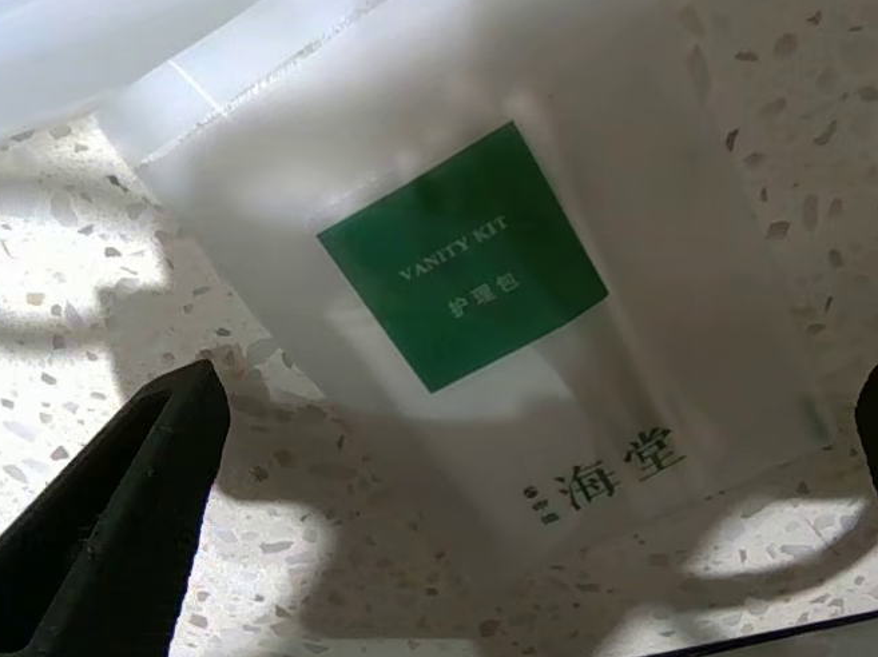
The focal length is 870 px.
object width the green label: 3.0 cm
